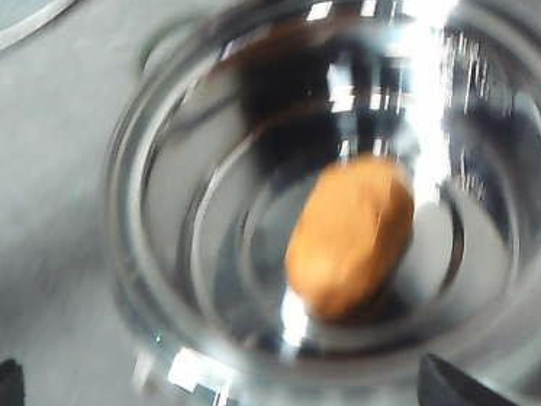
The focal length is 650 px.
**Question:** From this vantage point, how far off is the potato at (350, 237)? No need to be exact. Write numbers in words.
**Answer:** thirty-four centimetres

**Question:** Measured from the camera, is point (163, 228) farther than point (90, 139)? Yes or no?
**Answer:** no

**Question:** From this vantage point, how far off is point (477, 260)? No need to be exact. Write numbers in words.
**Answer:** thirty-eight centimetres

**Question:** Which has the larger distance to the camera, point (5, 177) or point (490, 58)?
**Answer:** point (5, 177)

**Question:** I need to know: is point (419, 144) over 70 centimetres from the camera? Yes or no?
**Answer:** no

